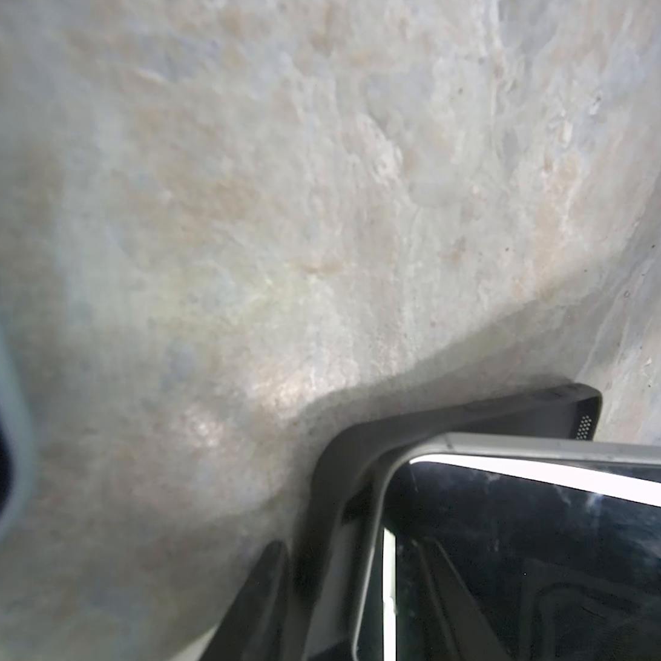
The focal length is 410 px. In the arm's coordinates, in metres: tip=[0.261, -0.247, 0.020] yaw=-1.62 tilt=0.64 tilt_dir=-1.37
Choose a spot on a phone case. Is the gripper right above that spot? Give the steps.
Phone case: at (341, 466)
Spot straight below the gripper: (346, 563)
Error right in the image ≈ 0.001 m
Error up in the image ≈ 0.023 m
Image right, in the arm's axes = (cos(yaw), sin(yaw)) = (cos(-1.62), sin(-1.62)) = (-0.049, -0.999)
Image up, in the arm's axes = (-sin(yaw), cos(yaw)) = (0.999, -0.049)
Move = error right × image right + error up × image up = 0.001 × (-0.049, -0.999) + 0.023 × (0.999, -0.049) = (0.023, -0.002) m
Target = tip + move = (0.261, -0.247) + (0.023, -0.002) = (0.284, -0.249) m
Distance to move = √(0.023² + (-0.002)²) = 0.023 m
Lined up (within 0.02 m)? 0.023 ≥ 0.02, so no
